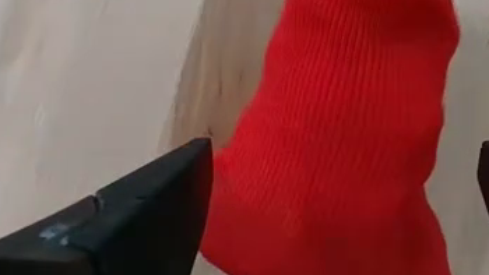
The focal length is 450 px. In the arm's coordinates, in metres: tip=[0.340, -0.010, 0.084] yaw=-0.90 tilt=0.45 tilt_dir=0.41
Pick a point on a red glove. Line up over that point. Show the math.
Red glove: pixel (344, 127)
Spot straight below the gripper: (333, 163)
Gap right in the picture ≈ 0.003 m
Gap up in the picture ≈ 0.010 m
Picture right, in the arm's axes = (cos(yaw), sin(yaw)) = (cos(-0.90), sin(-0.90)) = (0.622, -0.783)
Picture up, in the arm's axes = (-sin(yaw), cos(yaw)) = (0.783, 0.622)
Move = gap right × picture right + gap up × picture up = 0.003 × (0.622, -0.783) + 0.010 × (0.783, 0.622) = (0.010, 0.004) m
New position = tip + move = (0.340, -0.010) + (0.010, 0.004) = (0.350, -0.006) m
Length of the move = √(0.010² + 0.004²) = 0.011 m
Already lined up (within 0.02 m)? 0.011 < 0.02, so yes
